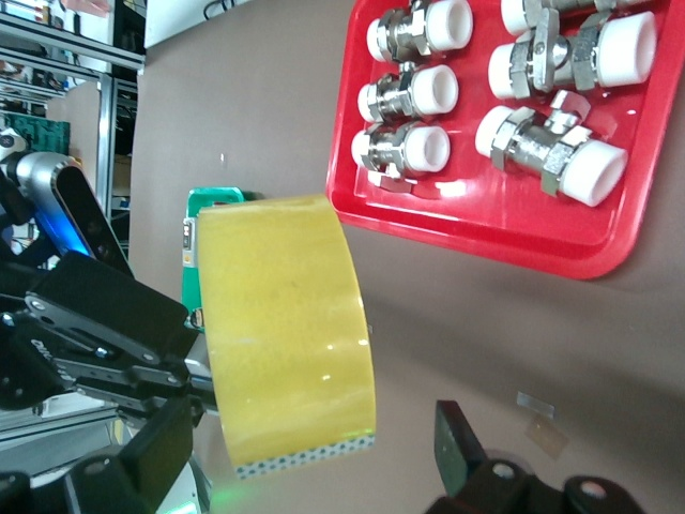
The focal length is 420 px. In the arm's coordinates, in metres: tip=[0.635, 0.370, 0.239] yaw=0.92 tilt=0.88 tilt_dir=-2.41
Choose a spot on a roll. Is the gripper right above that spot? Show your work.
Roll: at (286, 343)
Spot straight below the gripper: (344, 402)
Gap right in the picture ≈ -0.011 m
Gap up in the picture ≈ 0.026 m
Picture right, in the arm's axes = (cos(yaw), sin(yaw)) = (cos(0.92), sin(0.92)) = (0.606, 0.796)
Picture up, in the arm's axes = (-sin(yaw), cos(yaw)) = (-0.796, 0.606)
Move = gap right * picture right + gap up * picture up = -0.011 * (0.606, 0.796) + 0.026 * (-0.796, 0.606) = (-0.027, 0.007) m
Goal = tip + move = (0.635, 0.370) + (-0.027, 0.007) = (0.608, 0.377) m
Length of the move = sqrt((-0.027)^2 + 0.007^2) = 0.028 m
Lined up (within 0.02 m)? 0.028 >= 0.02, so no
